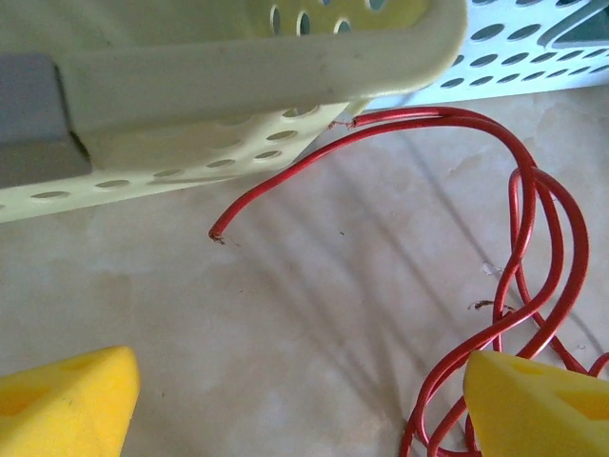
- what depth is pixel x=276, y=349 at
Answer in centimetres.
- about 12.8 centimeters
- Tell me the distance from the camera to pixel x=281, y=26. Answer in centimetres.
- about 12.1 centimeters
- Which sits further from the lens, pixel x=55, y=296 or pixel x=499, y=389?
- pixel x=55, y=296
- Range to pixel x=46, y=84 (centimetres)?
- about 4.2 centimeters
- For pixel x=113, y=142 and pixel x=111, y=305, whose distance to the camera is larger?
- pixel x=111, y=305
